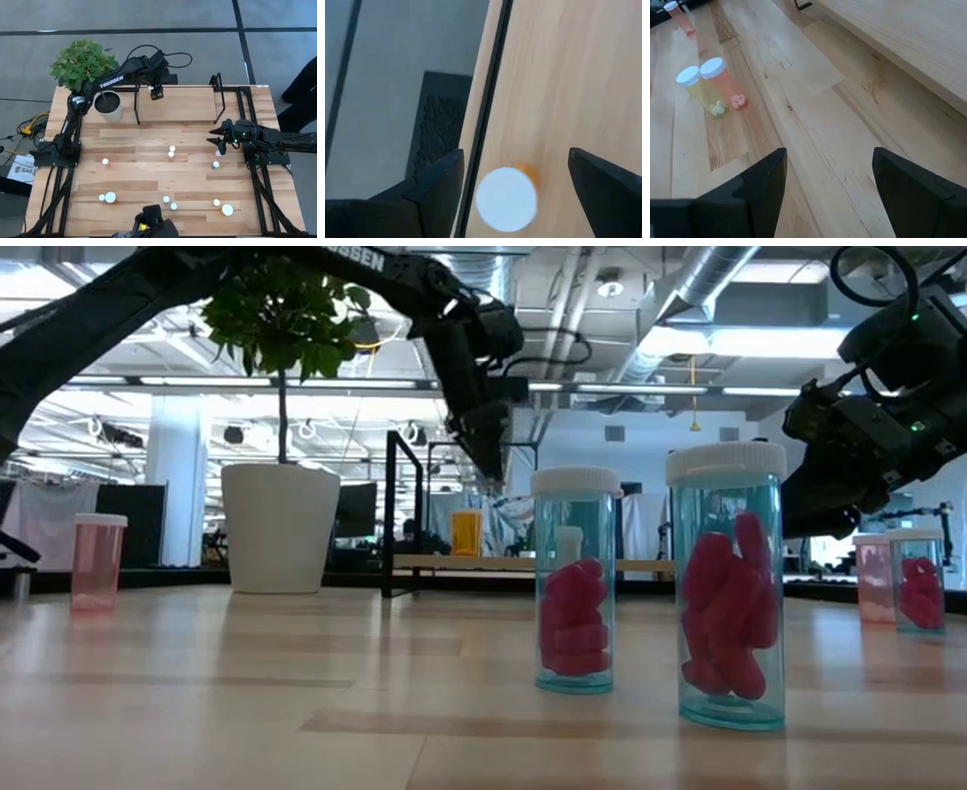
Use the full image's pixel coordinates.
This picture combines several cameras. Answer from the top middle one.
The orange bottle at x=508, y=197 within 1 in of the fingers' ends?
No.
